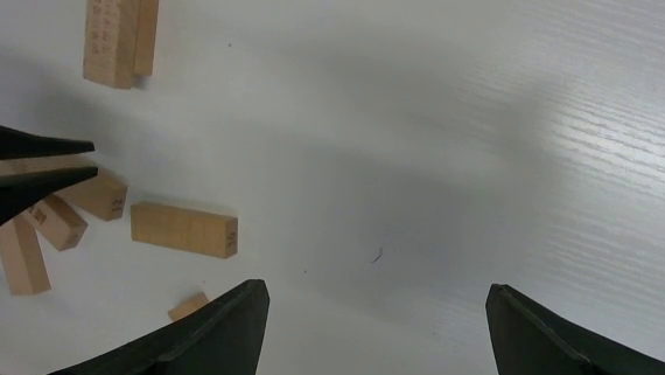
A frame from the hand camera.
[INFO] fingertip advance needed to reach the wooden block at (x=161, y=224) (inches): 5
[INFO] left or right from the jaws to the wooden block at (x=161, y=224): left
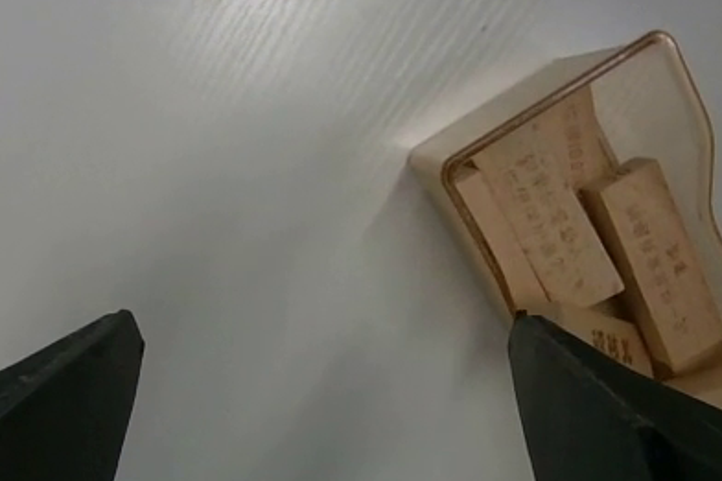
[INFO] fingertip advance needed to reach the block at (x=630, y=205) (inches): 3
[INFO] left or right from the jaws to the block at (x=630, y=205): right
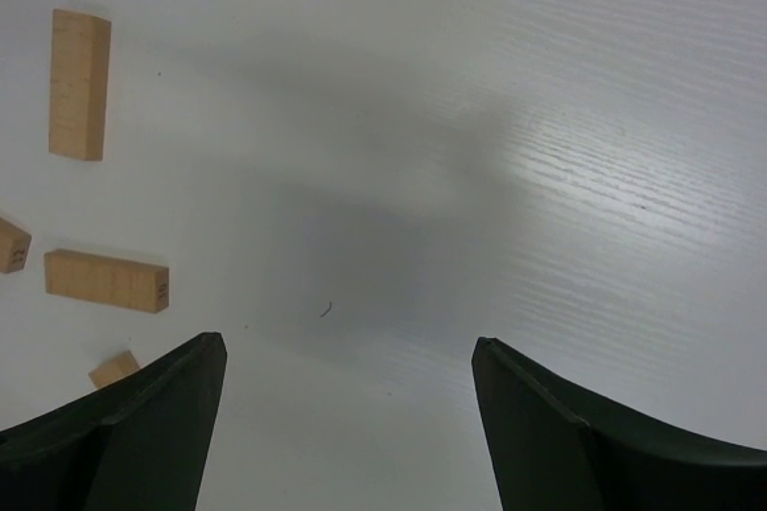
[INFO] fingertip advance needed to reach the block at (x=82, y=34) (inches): 7
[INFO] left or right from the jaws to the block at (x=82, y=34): left
